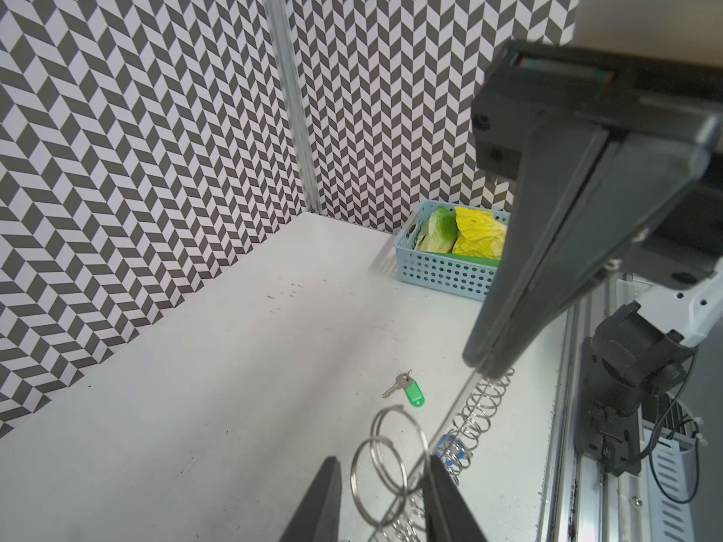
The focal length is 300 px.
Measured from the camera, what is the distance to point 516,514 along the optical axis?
0.323m

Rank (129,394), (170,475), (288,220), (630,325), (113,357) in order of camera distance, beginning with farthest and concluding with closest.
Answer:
(288,220) → (113,357) → (129,394) → (170,475) → (630,325)

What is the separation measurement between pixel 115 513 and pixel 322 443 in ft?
0.830

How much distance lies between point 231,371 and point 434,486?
485mm

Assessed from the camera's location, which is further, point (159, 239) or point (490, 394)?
point (159, 239)

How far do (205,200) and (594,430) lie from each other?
71.8 cm

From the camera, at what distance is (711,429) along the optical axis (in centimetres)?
36.7

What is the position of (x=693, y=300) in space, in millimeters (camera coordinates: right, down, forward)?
(336, 27, 297)

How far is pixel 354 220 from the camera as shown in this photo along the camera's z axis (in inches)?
33.98

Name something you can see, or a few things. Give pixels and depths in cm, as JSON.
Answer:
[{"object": "small blue tag", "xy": [447, 446], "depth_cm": 38.1}, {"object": "light blue basket", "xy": [443, 276], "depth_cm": 57.1}]

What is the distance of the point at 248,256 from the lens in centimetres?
72.8

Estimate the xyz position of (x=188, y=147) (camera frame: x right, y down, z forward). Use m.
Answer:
(-0.304, -0.202, 0.559)

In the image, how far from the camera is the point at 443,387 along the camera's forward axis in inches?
17.40

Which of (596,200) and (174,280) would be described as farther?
(174,280)

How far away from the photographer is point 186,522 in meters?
0.339

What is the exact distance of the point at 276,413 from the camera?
43.0cm

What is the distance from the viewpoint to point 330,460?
0.087m

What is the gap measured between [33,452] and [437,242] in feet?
2.307
